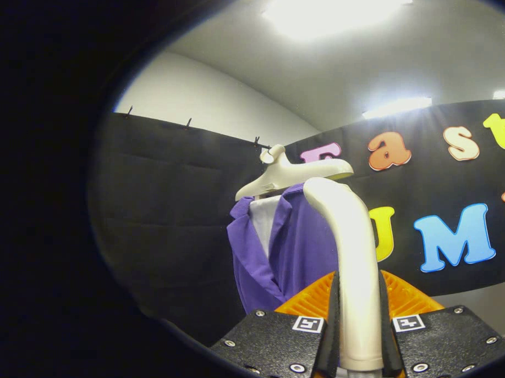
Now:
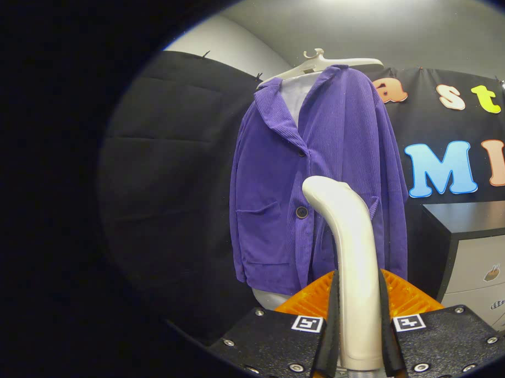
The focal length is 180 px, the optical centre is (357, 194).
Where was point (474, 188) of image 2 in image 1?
[492, 254]
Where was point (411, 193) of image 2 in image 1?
[423, 268]
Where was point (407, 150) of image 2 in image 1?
[416, 224]
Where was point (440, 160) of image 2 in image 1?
[453, 231]
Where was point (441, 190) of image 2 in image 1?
[455, 262]
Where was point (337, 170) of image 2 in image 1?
hidden
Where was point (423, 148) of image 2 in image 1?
[434, 219]
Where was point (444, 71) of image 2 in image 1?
[449, 106]
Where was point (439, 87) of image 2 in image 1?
[446, 132]
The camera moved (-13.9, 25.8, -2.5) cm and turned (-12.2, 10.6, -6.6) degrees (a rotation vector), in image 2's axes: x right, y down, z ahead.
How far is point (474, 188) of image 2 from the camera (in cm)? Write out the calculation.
In image 1: (492, 254)
Lens distortion: too large to triangulate
Estimated depth: about 77.3 cm
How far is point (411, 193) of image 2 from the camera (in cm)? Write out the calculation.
In image 1: (423, 268)
Lens distortion: too large to triangulate
Estimated depth: about 85.2 cm
